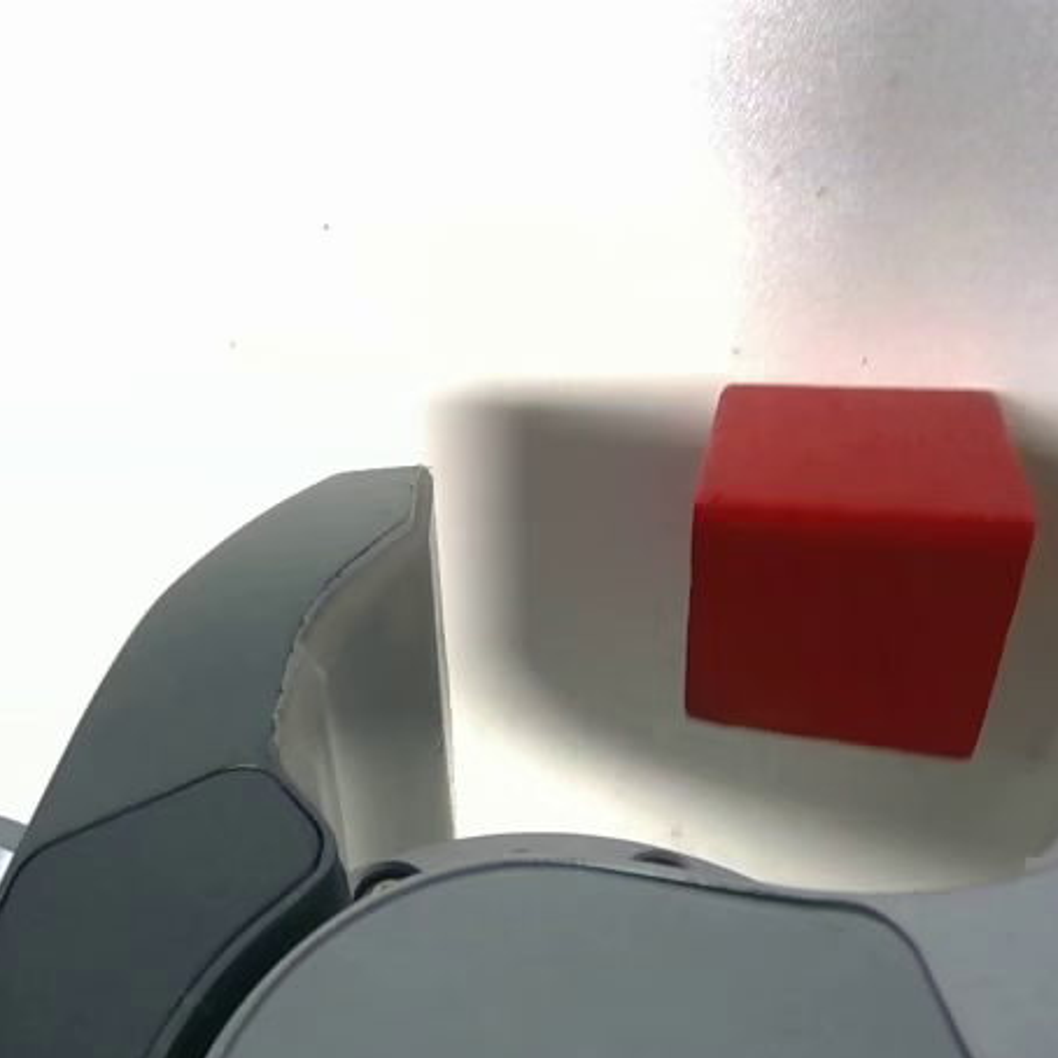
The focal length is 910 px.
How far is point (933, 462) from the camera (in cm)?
12.0
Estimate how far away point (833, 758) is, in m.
0.184
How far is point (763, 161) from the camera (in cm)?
13.2
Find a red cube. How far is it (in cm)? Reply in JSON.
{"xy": [861, 513], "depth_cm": 11.3}
